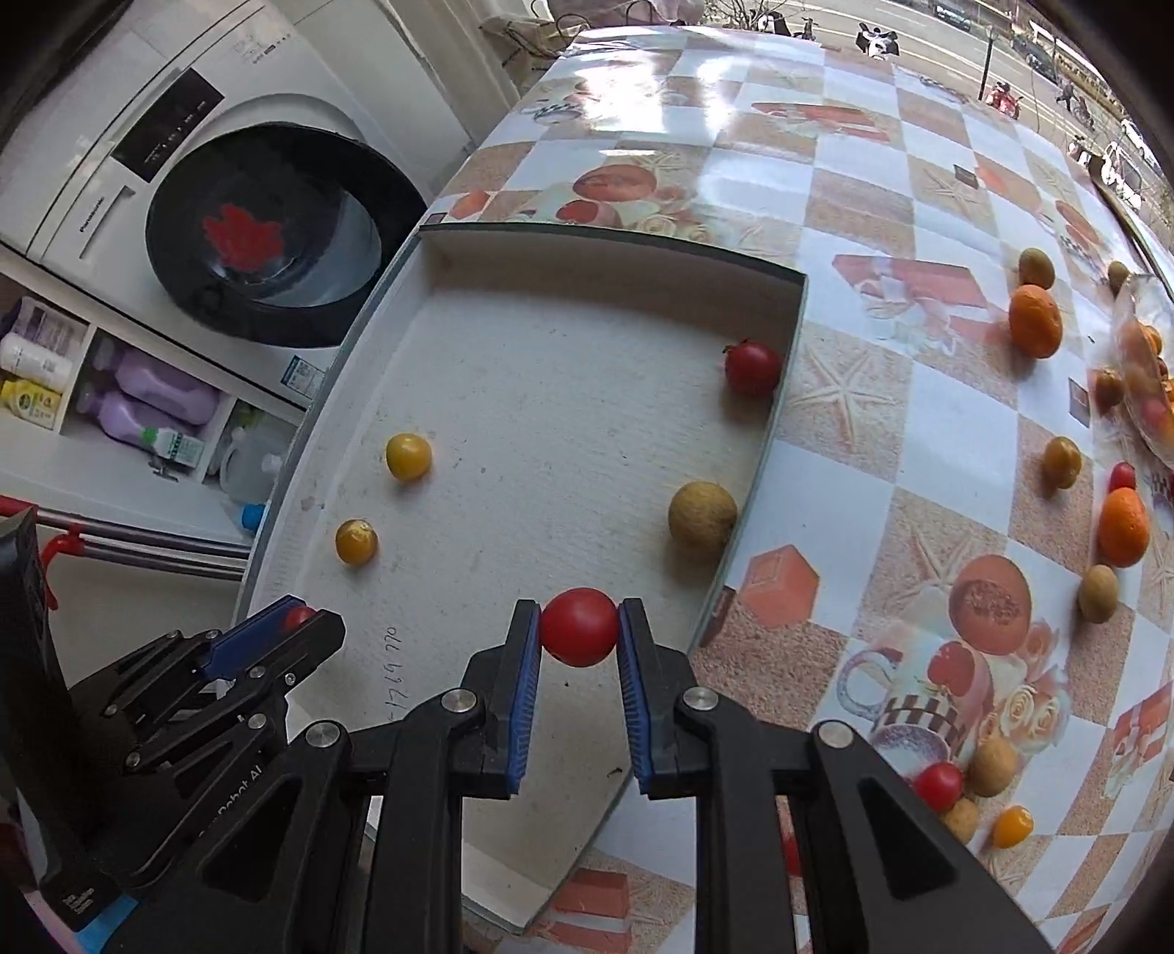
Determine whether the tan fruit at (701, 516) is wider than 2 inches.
No.
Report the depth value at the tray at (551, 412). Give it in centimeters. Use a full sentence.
The tray at (551, 412) sits 19.6 centimeters from the camera.
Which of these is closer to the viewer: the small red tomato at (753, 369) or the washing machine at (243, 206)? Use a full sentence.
Between the small red tomato at (753, 369) and the washing machine at (243, 206), the lens is nearest to the small red tomato.
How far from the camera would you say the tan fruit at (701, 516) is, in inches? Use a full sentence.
The depth of the tan fruit at (701, 516) is 5.7 inches.
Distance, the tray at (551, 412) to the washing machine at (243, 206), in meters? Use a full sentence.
Taking depth into account, the tray at (551, 412) and the washing machine at (243, 206) are 0.547 meters apart.
